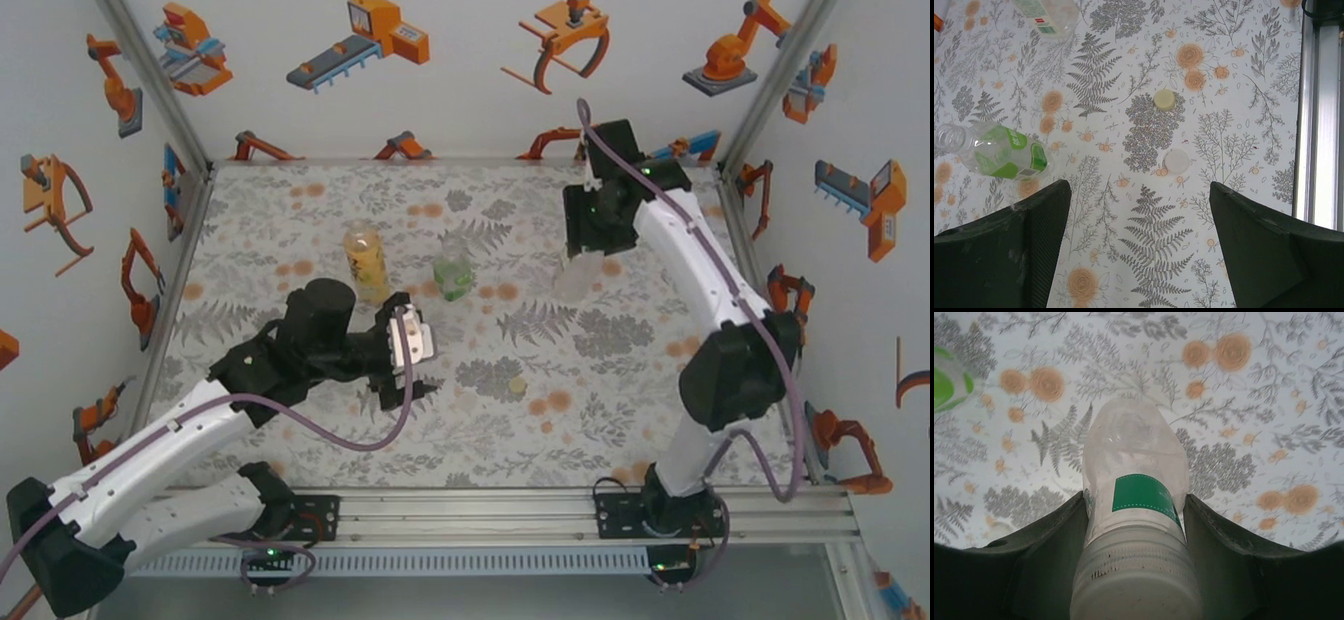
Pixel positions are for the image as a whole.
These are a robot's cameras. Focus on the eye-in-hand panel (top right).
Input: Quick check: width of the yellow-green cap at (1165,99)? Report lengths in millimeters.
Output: 32 millimeters
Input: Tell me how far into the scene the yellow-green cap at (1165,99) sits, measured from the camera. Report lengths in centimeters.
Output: 36.3 centimeters
